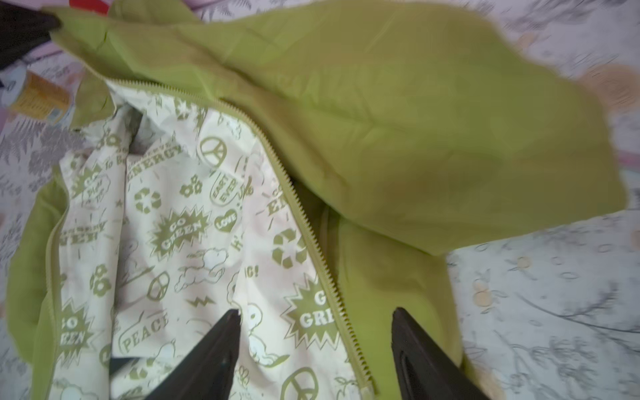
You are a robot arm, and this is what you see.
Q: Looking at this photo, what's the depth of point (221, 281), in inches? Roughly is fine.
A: 10
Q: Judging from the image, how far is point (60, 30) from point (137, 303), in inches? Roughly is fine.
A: 12
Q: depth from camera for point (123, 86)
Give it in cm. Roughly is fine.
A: 26
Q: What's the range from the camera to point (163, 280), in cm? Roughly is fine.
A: 25
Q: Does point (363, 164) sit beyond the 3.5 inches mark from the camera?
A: yep
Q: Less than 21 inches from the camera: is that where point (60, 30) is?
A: yep
